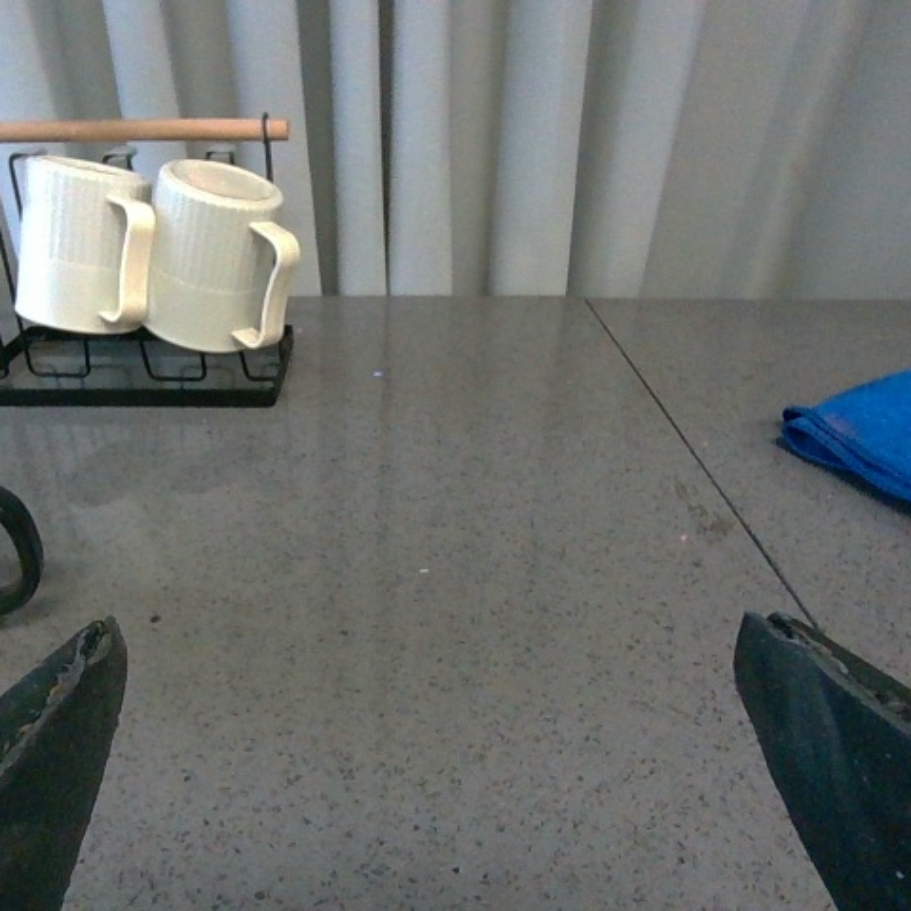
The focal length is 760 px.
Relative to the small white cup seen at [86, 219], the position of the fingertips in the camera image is lower.
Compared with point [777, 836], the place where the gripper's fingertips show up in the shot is higher.
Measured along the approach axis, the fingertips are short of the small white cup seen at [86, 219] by 393 millimeters.
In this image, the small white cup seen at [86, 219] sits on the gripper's left.
